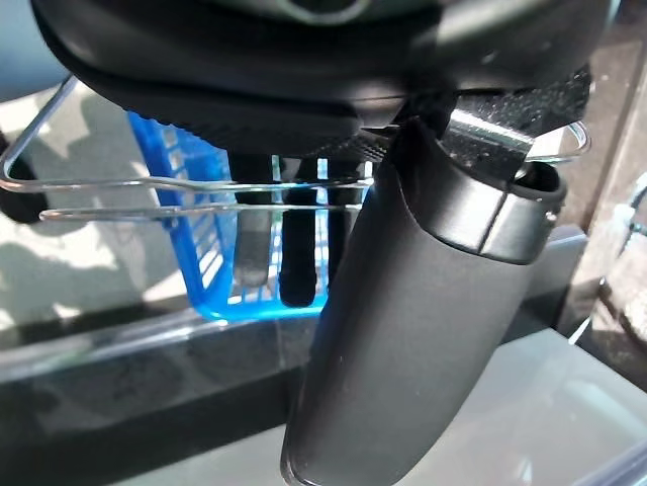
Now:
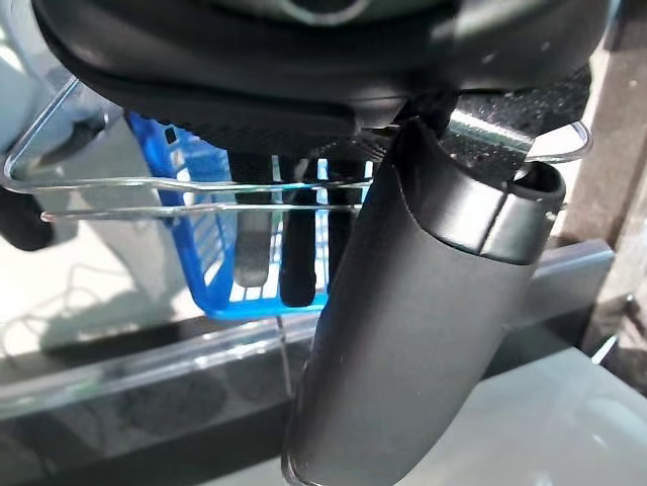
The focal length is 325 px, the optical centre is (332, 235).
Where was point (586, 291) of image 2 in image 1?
[561, 273]
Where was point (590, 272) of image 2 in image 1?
[565, 256]
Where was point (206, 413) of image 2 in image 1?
[200, 384]
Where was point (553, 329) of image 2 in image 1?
[530, 310]
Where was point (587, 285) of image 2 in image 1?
[562, 268]
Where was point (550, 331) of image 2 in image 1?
[528, 312]
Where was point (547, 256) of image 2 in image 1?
hidden
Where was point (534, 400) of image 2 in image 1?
[513, 374]
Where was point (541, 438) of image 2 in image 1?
[519, 408]
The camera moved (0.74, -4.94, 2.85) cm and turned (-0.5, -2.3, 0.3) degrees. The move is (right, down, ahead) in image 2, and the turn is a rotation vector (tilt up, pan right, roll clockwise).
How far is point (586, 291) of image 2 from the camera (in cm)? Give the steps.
Match in image 1: (561, 273)
Lens distortion: small
With the camera's turn undone = (561, 273) rotated by (0.5, 2.3, -0.3) degrees = (581, 270)
Disparity in y = 270 − 291 = -21 px
Pixels from centre = 270 − 235 = 35 px
Depth = (focal length × move down − pixels from centre × move ahead) ÷ disparity = (325 × (-4.94) − 35 × 2.85) ÷ (-21) = (-1605.5 − 99.75) ÷ (-21) = -1705.25 ÷ (-21) = 81.2 cm
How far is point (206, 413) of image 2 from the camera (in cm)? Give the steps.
Match in image 1: (200, 384)
Lens distortion: small
With the camera's turn undone = (200, 384) rotated by (0.5, 2.3, -0.3) degrees = (216, 379)
Disparity in y = 379 − 413 = -34 px
Pixels from centre = 379 − 235 = 144 px
Depth = (focal length × move down − pixels from centre × move ahead) ÷ disparity = (325 × (-4.94) − 144 × 2.85) ÷ (-34) = (-1605.5 − 410.4) ÷ (-34) = -2015.9 ÷ (-34) = 59.3 cm
